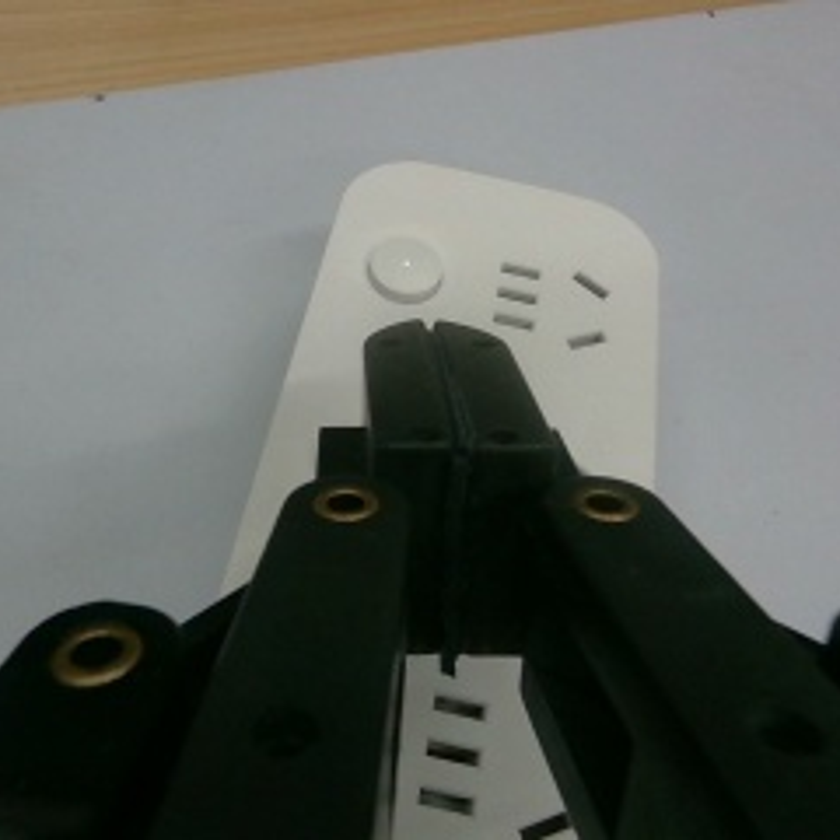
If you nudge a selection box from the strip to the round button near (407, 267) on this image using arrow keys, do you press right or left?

Left

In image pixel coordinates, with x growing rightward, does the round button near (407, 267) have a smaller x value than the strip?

Yes

